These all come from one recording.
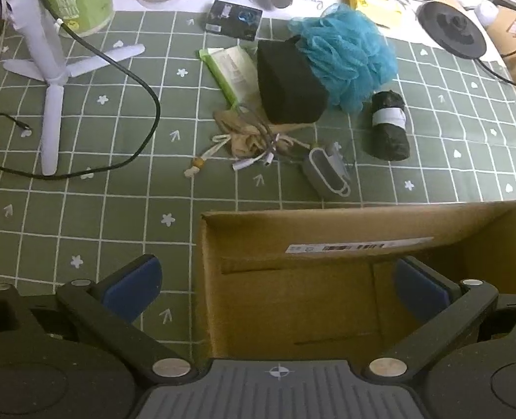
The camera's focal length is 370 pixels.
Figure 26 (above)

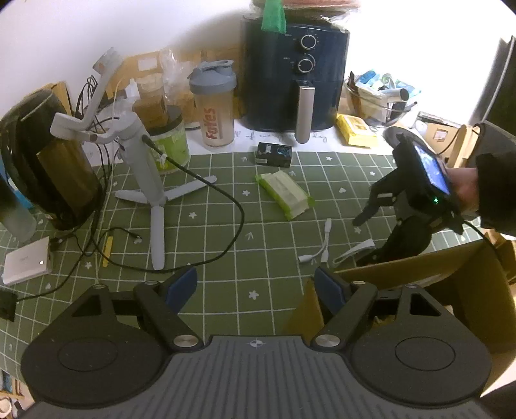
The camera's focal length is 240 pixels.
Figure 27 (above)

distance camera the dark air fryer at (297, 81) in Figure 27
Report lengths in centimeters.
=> 44.4 centimeters
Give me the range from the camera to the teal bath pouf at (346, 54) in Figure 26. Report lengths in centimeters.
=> 37.0 centimeters
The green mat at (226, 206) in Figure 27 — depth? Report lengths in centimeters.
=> 42.8 centimeters
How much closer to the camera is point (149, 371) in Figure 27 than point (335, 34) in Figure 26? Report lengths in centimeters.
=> 31.8 centimeters
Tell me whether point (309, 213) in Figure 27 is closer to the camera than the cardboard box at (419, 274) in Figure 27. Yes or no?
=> no
